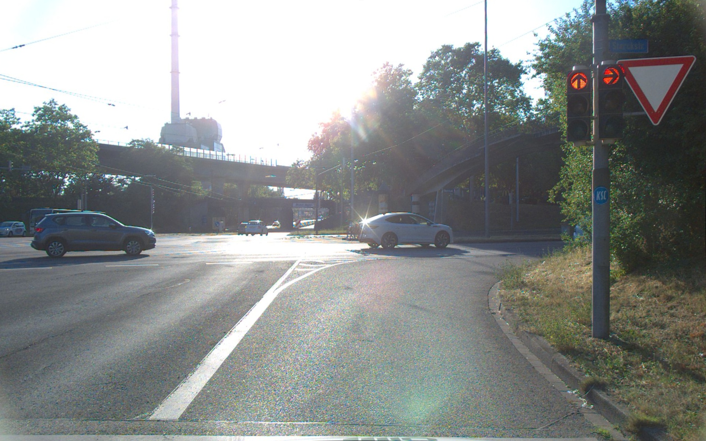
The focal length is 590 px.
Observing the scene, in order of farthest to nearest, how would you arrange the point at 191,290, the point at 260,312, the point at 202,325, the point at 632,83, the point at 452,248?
the point at 452,248 → the point at 191,290 → the point at 260,312 → the point at 202,325 → the point at 632,83

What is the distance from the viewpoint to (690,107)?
8607mm

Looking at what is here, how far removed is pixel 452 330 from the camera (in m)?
8.14

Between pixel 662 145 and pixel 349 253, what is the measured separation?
619 inches

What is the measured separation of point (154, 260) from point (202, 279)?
7265 mm

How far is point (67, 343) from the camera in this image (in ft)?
23.4

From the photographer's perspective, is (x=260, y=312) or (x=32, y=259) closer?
(x=260, y=312)

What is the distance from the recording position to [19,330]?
318 inches

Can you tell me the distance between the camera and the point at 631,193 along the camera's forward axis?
1037 cm

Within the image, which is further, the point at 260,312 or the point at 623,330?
the point at 260,312

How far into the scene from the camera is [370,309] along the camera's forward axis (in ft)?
32.1

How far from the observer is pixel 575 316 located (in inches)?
317

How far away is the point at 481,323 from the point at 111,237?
17.6 metres

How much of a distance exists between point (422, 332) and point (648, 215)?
448cm

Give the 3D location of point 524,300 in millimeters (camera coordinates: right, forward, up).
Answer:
(2804, 10076, -1344)

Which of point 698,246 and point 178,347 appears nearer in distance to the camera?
point 178,347

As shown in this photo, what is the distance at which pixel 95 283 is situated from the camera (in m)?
13.5

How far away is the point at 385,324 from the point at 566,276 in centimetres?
560

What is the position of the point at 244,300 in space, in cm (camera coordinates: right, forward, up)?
(-209, 1087, -146)

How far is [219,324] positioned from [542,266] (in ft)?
32.3

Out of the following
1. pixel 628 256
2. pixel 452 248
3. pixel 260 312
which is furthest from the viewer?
pixel 452 248

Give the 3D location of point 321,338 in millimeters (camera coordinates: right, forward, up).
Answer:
(-466, 7520, -1471)

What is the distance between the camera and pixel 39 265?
1904cm
